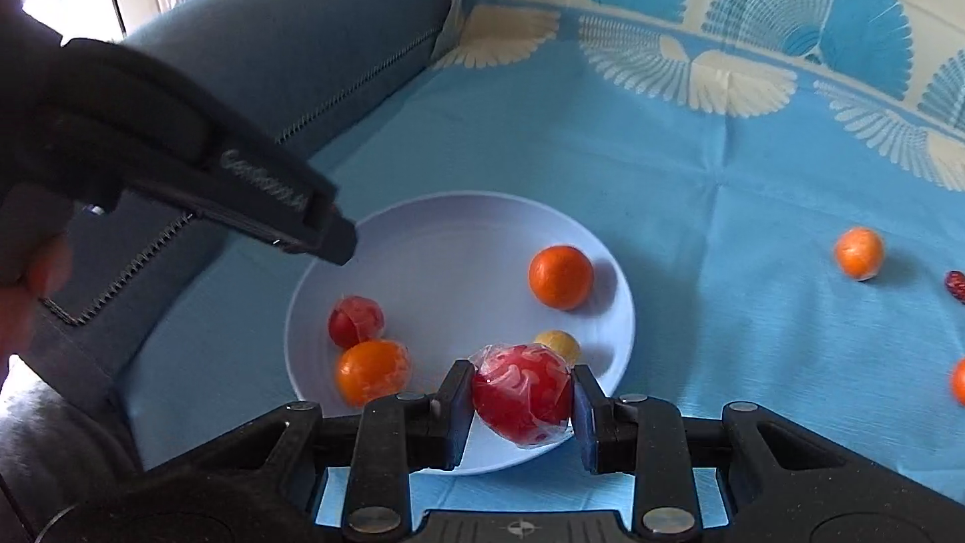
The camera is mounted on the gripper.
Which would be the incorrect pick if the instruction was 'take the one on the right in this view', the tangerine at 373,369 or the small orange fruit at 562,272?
The tangerine.

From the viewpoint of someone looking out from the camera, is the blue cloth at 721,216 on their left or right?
Right.

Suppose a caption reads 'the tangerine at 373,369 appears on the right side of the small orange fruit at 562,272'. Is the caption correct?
No.

